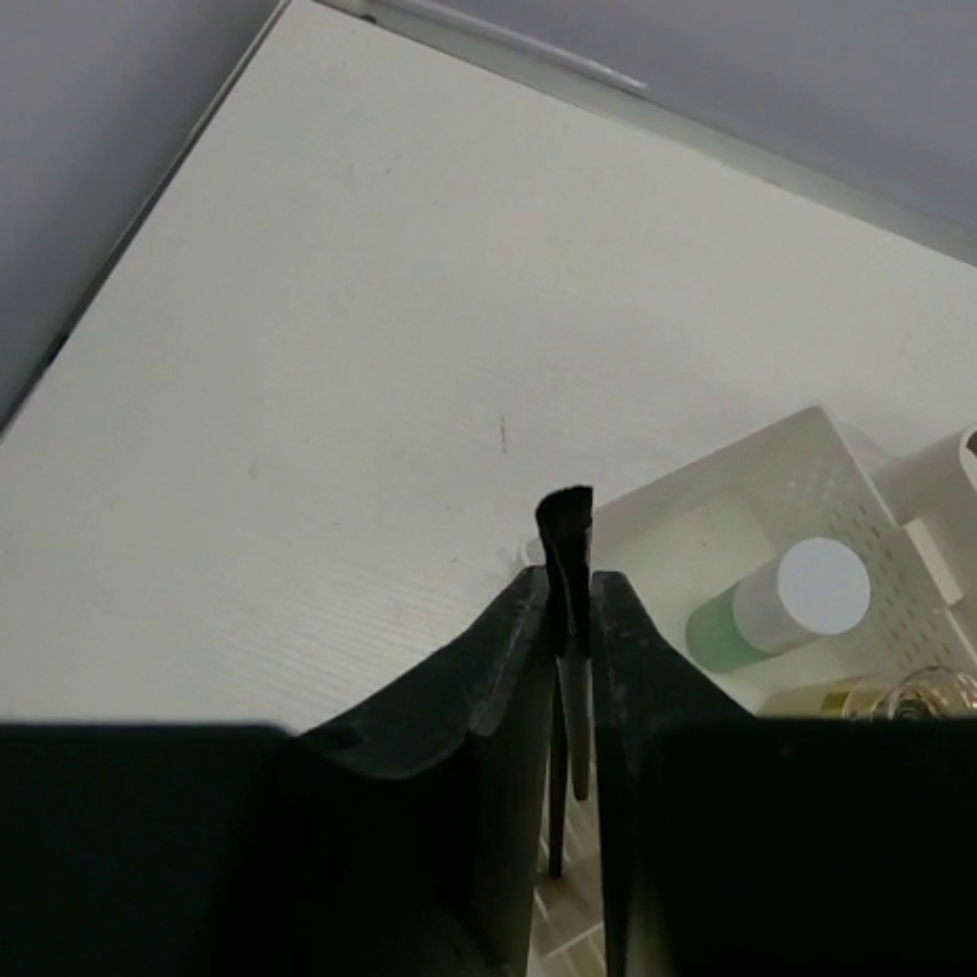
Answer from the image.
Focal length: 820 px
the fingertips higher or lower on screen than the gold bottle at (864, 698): higher
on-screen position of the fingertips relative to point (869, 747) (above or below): above
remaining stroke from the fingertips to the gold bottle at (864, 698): 3.6 cm
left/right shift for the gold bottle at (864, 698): right 8.9 cm
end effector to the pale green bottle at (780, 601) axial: 4.9 cm
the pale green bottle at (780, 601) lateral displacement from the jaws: right 5.7 cm
